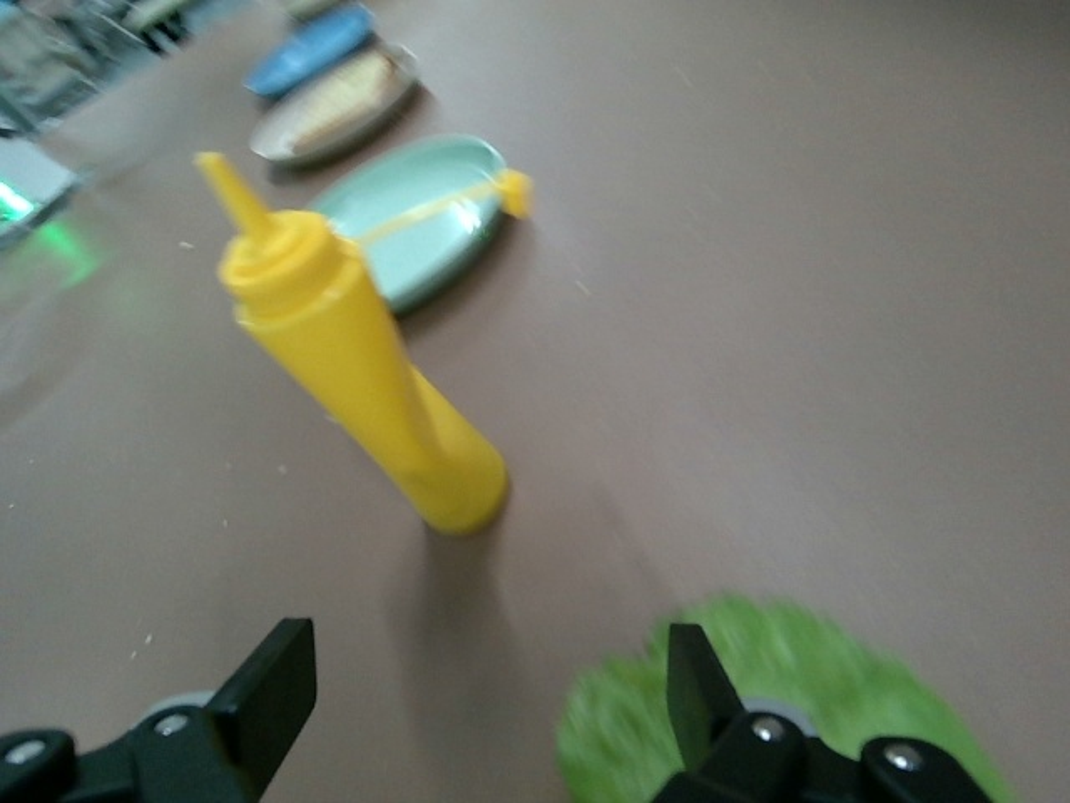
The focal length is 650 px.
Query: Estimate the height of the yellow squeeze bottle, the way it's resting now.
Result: 16.3 centimeters.
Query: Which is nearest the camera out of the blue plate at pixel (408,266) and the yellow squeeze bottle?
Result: The yellow squeeze bottle.
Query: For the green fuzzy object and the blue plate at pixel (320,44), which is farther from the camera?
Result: The blue plate.
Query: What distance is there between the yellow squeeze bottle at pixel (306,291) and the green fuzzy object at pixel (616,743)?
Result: 16.6 centimeters.
